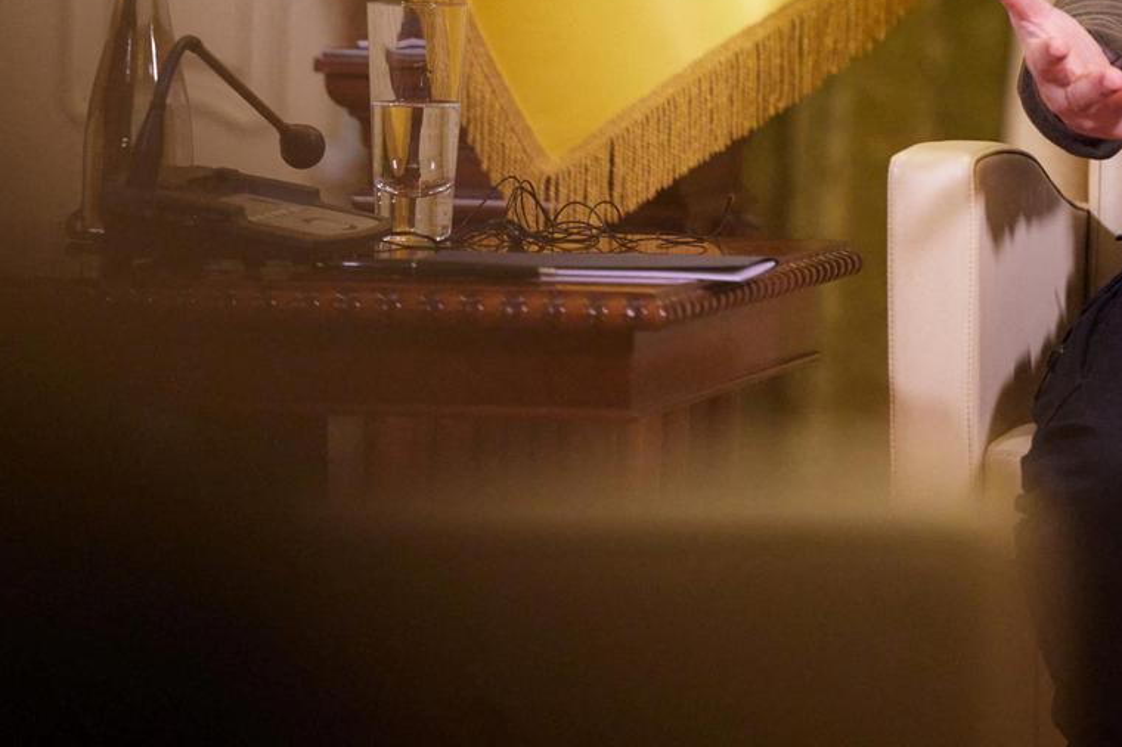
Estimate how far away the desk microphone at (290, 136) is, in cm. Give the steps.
Opposite edges: (129, 146), (326, 146)
True span across the line of sight ≈ 11.7 cm
Apparent span = 326 - 129 = 197 px
Focal length ≈ 11060 px
Depth = focal length × true span / apparent span = 11060 × 11.7 / 197 = 656.9 cm
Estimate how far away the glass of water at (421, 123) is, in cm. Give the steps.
Opposite edges: (415, 4), (415, 244)
True span across the line of sight ≈ 14.4 cm
Apparent span = 244 - 4 = 240 px
Depth = focal length × true span / apparent span = 11060 × 14.4 / 240 = 663.6 cm
